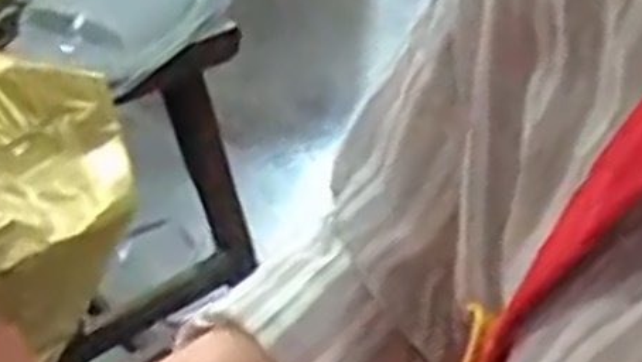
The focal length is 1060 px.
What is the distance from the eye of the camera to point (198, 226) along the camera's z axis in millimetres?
1454

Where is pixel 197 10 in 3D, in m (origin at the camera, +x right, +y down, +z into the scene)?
(-0.101, -0.139, 0.853)

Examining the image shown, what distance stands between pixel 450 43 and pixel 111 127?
441 mm

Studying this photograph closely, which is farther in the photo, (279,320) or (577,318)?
(279,320)

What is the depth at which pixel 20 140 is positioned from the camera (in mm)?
703

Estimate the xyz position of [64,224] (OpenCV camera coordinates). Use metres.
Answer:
(-0.155, 0.026, 0.629)

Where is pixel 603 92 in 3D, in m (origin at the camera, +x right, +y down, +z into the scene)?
(0.067, -0.021, 0.261)

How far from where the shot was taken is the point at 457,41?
321 millimetres

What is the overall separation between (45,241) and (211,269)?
0.442 m

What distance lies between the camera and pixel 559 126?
0.277 m

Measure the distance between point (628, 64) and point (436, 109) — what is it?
3.50 inches

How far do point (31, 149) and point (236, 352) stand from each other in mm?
400

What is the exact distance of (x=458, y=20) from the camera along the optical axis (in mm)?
322

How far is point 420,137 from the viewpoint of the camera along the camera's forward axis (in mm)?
340

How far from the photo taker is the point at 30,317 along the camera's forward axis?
619mm

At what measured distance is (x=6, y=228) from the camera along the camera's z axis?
587 millimetres

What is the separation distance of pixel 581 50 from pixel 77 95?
514 mm

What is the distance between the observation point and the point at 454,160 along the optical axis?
339 millimetres
